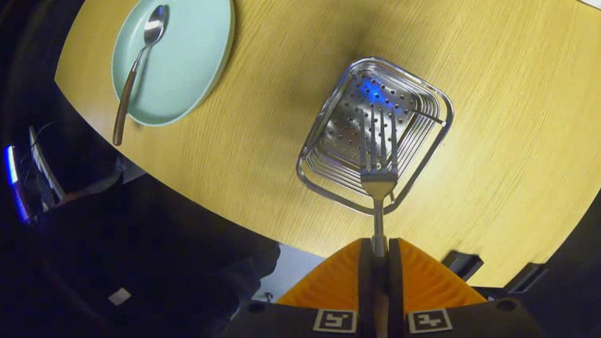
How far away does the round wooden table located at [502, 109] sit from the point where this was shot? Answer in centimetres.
I'd estimate 20.2 centimetres.
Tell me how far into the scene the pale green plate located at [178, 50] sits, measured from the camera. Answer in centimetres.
I'd say 26.7 centimetres.
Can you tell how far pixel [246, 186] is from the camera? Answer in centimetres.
Somewhere near 30.9 centimetres.
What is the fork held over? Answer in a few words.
A silver metal wire basket
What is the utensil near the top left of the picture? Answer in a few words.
A spoon with a brown handle
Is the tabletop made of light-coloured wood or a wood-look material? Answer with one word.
Yes
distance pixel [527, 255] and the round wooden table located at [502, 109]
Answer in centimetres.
It comes to 26.4 centimetres.
